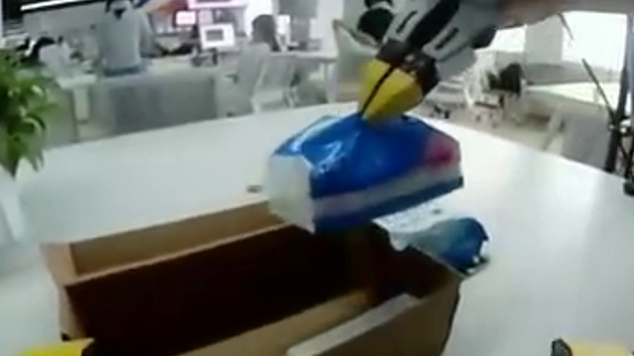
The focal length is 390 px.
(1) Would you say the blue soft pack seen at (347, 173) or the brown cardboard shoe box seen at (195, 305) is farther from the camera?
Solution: The brown cardboard shoe box.
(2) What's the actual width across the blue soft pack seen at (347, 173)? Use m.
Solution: ~0.077 m.
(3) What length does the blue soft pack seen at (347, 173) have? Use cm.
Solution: ~15.0 cm.
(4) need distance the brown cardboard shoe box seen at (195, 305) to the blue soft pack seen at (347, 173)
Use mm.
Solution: ~191 mm.
